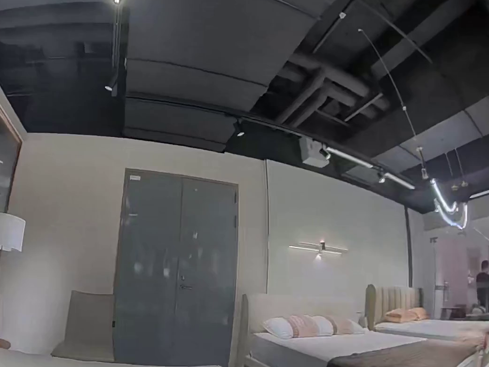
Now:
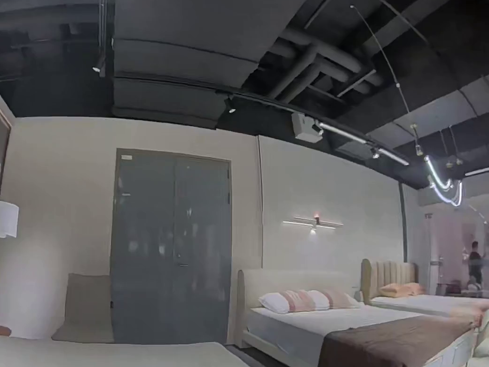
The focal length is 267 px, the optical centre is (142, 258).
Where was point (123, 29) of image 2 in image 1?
[136, 49]
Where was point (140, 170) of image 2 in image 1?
[148, 191]
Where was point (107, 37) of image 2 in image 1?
[120, 57]
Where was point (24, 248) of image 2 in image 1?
[29, 263]
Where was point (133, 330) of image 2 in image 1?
[134, 351]
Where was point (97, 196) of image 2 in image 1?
[104, 215]
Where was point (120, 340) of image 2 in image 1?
[120, 360]
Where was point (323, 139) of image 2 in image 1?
[330, 164]
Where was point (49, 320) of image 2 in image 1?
[49, 337]
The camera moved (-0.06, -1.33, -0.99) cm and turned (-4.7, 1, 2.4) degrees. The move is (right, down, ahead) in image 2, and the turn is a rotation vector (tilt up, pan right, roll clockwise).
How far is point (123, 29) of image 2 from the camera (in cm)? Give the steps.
Match in image 1: (136, 49)
Lens distortion: too large to triangulate
Estimated depth ≈ 161.3 cm
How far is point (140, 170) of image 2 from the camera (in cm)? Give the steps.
Match in image 1: (148, 191)
Lens distortion: small
Corrected for the turn = (148, 191) rotated by (4.7, -1, -2.4) degrees = (140, 167)
Disparity in y = 167 - 170 = -3 px, too small to triangulate
Estimated depth ≈ 306.0 cm
